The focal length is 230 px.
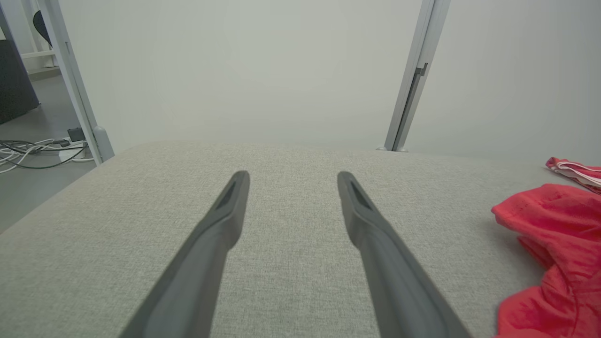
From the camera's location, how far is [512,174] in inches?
15.26

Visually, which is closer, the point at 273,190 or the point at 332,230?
the point at 332,230

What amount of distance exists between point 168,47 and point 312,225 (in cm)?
66.0

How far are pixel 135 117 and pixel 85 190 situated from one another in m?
0.534

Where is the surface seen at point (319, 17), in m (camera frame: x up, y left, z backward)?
(0.372, -0.050, -0.571)

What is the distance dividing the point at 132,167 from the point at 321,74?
0.503 m

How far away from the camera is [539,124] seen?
67.4 cm

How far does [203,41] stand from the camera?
2.009 ft

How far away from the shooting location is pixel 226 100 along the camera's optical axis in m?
0.693

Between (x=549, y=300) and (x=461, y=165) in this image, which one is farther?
(x=461, y=165)

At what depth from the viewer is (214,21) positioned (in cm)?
58.7

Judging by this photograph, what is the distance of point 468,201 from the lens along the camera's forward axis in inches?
11.84

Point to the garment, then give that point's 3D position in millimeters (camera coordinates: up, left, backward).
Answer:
(554,220), at (-53, -239, -203)

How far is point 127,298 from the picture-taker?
7.13 inches

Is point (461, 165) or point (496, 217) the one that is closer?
point (496, 217)

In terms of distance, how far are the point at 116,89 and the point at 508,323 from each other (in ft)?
3.181

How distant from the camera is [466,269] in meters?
0.214

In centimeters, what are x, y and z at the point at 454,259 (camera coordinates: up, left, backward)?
(-9.4, -15.2, -22.2)
